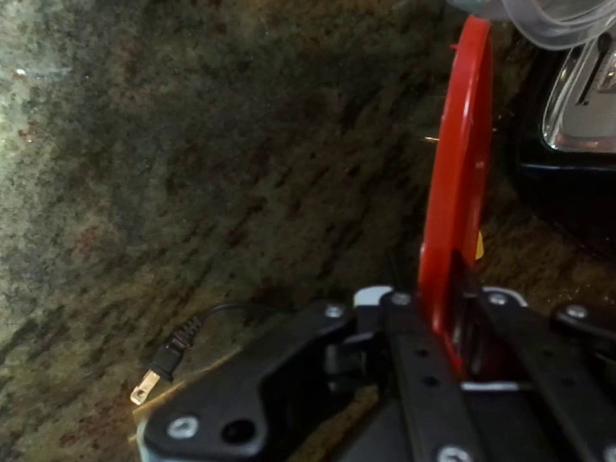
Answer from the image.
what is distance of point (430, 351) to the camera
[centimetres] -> 9.6 centimetres or so.
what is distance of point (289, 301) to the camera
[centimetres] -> 31.8 centimetres or so.
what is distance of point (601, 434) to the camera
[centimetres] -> 7.0 centimetres or so.
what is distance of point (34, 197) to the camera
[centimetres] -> 23.8 centimetres or so.
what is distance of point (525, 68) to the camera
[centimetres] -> 37.4 centimetres or so.
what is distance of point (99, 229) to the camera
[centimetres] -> 25.4 centimetres or so.
